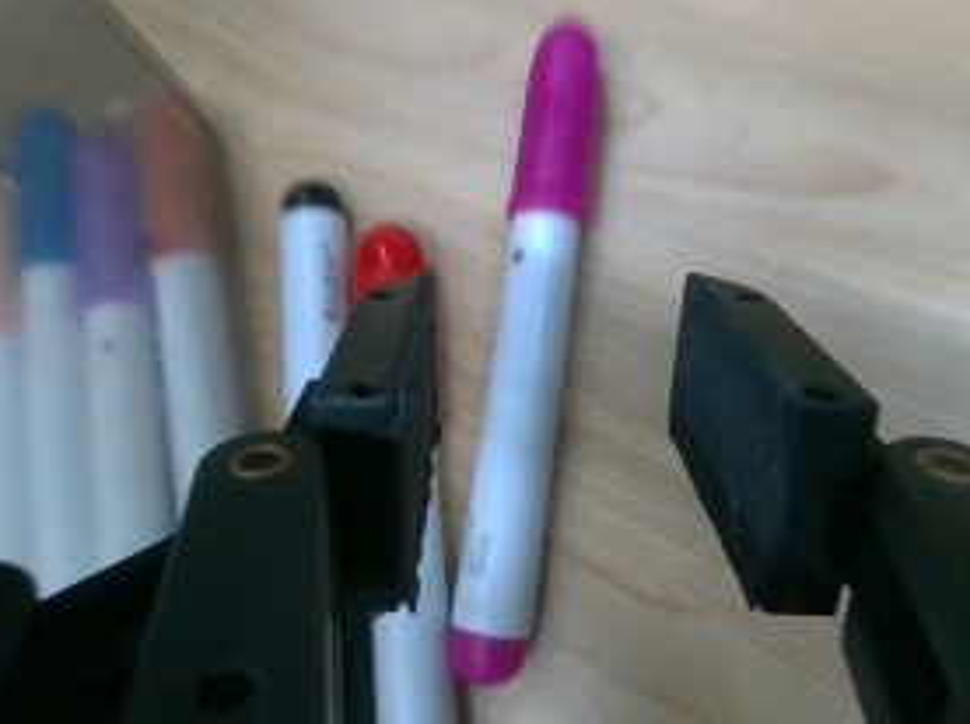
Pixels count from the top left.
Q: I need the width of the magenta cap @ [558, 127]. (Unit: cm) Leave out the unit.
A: 1.6
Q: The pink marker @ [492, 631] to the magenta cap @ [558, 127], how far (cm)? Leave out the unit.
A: 9.9
